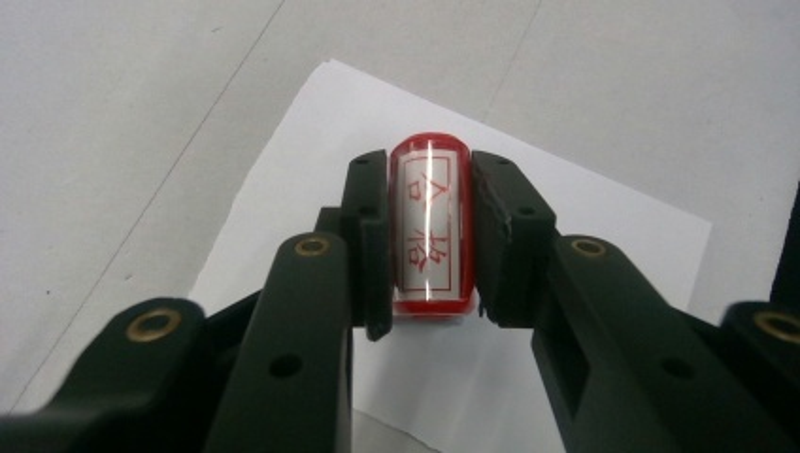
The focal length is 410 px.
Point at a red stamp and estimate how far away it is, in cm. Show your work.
Position in the image: (429, 227)
Edges: (428, 133), (435, 316)
Apparent span = √((435 − 428)² + (316 − 133)²) = 183 px
Actual span ≈ 4.8 cm
Distance from the camera = focal length × actual span / apparent span = 410 × 4.8 / 183 = 10.8 cm
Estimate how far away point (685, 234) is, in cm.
13.6
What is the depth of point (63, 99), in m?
0.149
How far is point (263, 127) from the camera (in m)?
0.146
